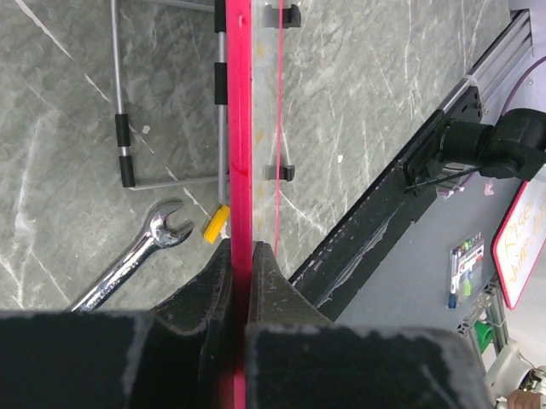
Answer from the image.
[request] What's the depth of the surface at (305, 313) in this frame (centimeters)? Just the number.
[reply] 8
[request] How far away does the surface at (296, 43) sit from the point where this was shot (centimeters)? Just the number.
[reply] 38
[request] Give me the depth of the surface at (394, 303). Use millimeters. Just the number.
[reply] 629
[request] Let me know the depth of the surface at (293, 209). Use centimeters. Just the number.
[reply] 44
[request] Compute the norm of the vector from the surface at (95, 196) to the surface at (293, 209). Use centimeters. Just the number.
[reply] 22
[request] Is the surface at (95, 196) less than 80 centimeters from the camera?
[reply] Yes
